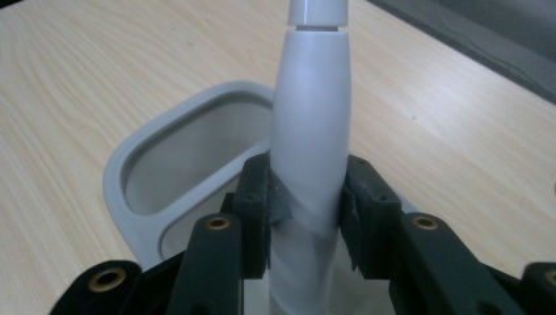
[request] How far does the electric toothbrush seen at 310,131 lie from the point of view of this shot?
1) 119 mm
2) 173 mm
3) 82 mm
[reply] 3
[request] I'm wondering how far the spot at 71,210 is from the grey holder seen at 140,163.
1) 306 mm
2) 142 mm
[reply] 2
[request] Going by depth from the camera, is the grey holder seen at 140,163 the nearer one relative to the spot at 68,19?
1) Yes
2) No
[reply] 1
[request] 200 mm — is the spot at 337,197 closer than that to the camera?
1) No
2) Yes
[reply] 2
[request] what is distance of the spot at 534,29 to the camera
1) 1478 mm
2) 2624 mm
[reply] 1
